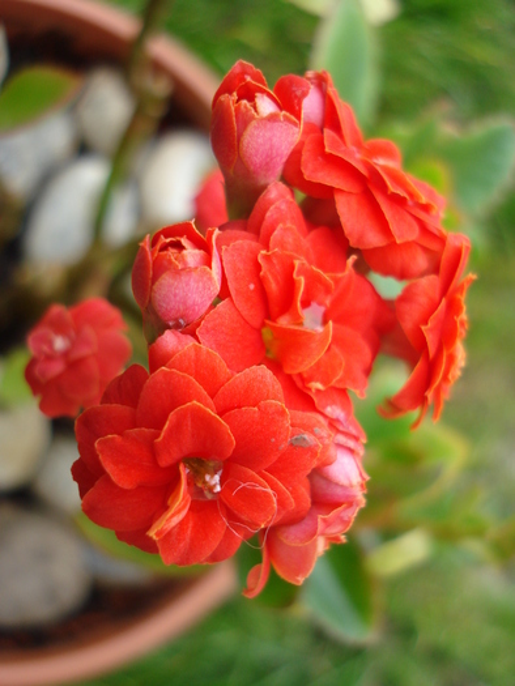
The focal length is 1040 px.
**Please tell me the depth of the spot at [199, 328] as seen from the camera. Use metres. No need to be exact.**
0.07

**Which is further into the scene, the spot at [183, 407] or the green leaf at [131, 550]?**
green leaf at [131, 550]

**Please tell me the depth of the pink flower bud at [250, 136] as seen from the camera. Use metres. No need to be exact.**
0.08

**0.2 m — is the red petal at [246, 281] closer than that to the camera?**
Yes.

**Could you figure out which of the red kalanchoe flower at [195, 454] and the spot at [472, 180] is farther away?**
spot at [472, 180]

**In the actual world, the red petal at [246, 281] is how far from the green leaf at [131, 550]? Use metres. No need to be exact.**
0.05

